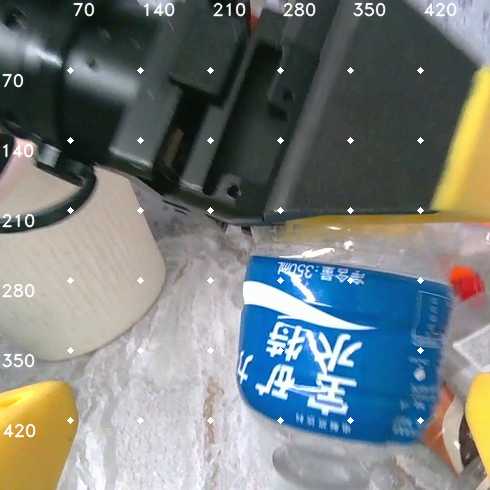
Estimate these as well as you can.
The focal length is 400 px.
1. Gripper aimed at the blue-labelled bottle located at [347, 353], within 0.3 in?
No.
